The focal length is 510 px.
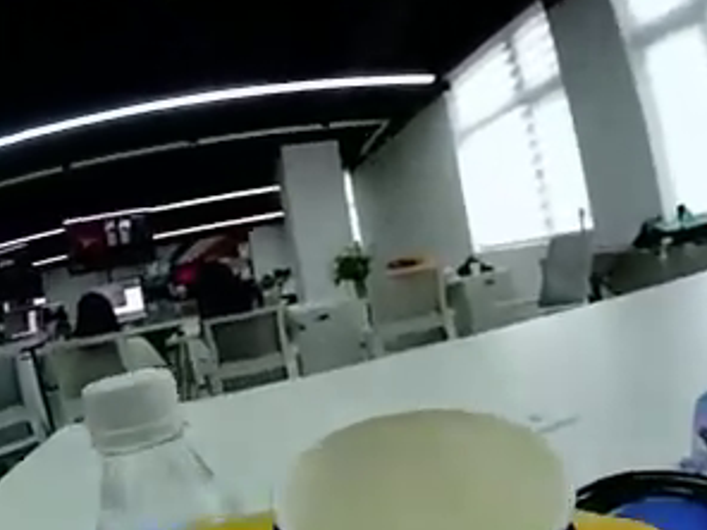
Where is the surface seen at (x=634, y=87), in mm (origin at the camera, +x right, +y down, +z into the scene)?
(1759, -1175, 2751)

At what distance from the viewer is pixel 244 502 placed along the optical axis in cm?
47.6

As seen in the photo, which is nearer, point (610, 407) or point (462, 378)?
point (610, 407)

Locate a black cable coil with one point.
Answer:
[672,514]

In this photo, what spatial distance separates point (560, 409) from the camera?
587 millimetres

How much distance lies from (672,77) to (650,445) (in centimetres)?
292.9

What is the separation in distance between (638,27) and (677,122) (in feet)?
2.34

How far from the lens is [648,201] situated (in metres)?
2.83

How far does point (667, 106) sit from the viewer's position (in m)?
2.55

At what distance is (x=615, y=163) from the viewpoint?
3085mm

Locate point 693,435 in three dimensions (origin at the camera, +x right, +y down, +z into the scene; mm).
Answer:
(316, 163, 379)

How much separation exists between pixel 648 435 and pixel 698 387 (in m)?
0.16

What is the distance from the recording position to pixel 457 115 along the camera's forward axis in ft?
16.81

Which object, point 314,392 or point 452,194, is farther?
point 452,194

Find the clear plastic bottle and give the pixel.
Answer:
[149, 478]

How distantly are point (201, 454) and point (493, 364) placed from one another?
565 millimetres

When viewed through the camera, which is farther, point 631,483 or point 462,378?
point 462,378

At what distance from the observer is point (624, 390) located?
59.4cm

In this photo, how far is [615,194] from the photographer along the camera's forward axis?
311.7 cm
